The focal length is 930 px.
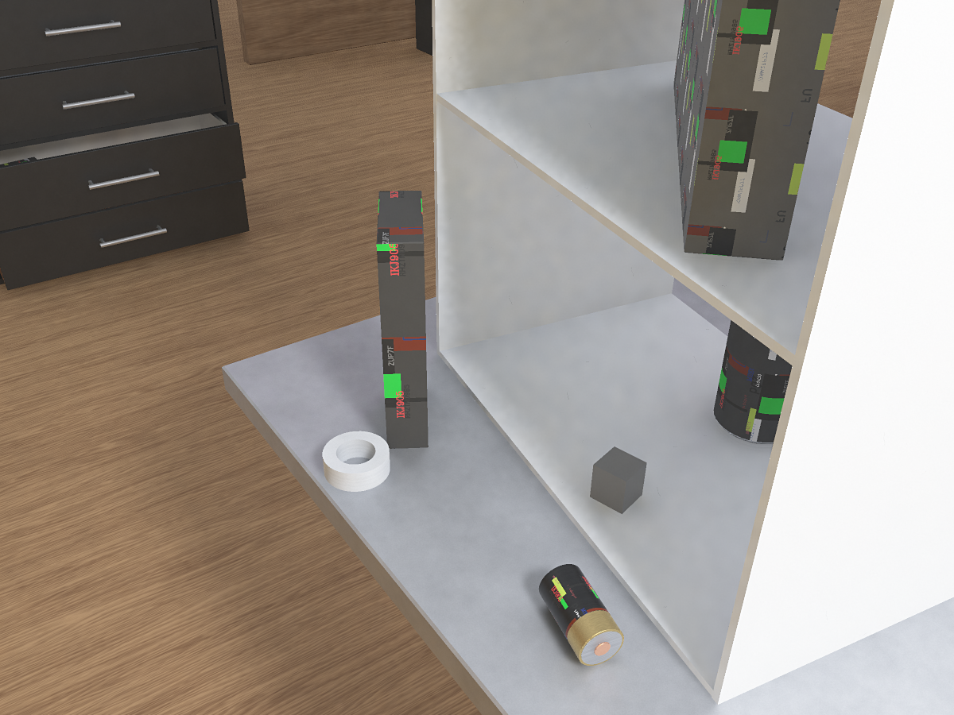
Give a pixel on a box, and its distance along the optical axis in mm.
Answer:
(403,317), 717 mm

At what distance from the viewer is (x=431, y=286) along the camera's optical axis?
2243mm

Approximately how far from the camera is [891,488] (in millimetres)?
539

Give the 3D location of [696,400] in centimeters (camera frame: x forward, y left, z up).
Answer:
(84.3, -19.9, -3.9)

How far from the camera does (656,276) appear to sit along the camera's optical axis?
3.223 feet

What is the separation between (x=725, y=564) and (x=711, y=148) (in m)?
0.32

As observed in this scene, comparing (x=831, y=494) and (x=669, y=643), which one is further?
(x=669, y=643)

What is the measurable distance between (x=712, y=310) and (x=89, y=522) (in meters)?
1.12

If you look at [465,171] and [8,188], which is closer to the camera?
[465,171]

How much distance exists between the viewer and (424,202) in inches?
104.31

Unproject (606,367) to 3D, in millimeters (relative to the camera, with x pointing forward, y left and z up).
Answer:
(885, -124, -9)

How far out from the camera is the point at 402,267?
693 mm

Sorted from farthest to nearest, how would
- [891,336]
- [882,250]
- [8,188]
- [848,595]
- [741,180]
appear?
[8,188] > [848,595] > [741,180] > [891,336] > [882,250]

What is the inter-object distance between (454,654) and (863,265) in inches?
14.25

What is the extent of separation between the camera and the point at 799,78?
1.538 feet

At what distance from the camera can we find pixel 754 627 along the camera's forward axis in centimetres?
55.3

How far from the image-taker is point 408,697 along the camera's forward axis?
1283mm

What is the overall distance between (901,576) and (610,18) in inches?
19.81
